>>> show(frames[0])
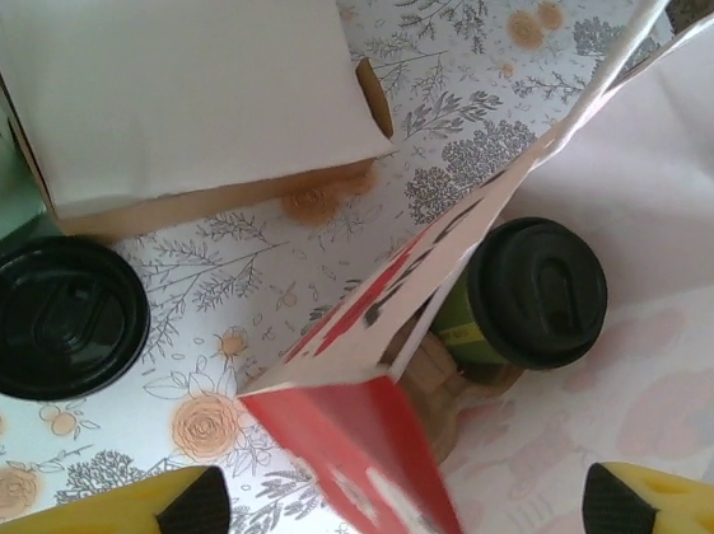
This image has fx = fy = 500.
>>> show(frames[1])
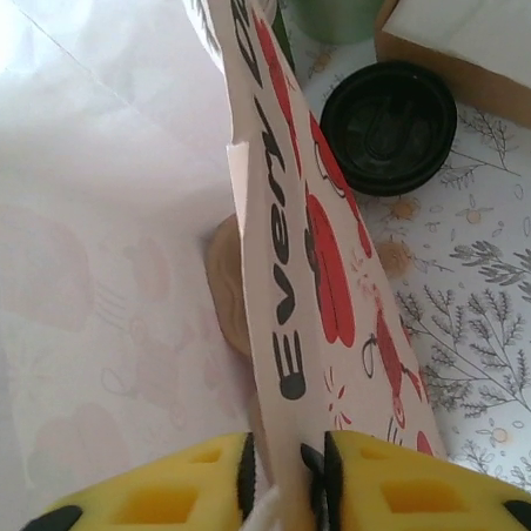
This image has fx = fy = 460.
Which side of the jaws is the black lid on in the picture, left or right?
right

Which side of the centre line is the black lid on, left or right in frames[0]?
left

